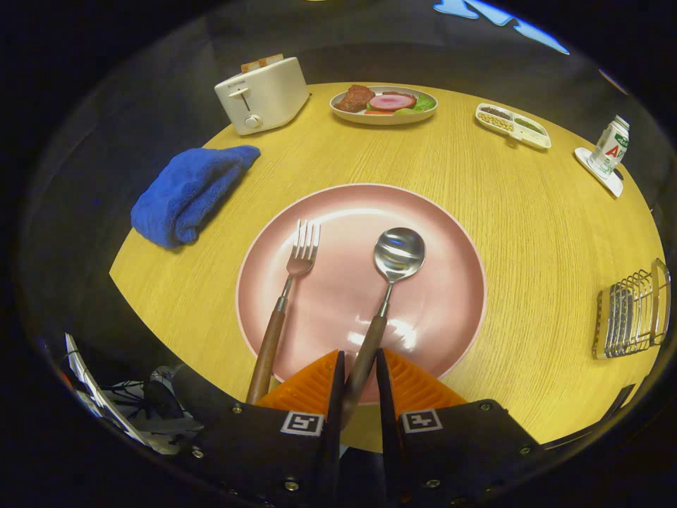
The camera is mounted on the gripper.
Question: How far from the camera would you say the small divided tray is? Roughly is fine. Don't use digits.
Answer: Twenty-six centimetres.

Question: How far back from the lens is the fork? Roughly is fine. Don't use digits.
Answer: Seventeen centimetres.

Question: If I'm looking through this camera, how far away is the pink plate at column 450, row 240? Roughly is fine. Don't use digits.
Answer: Sixteen centimetres.

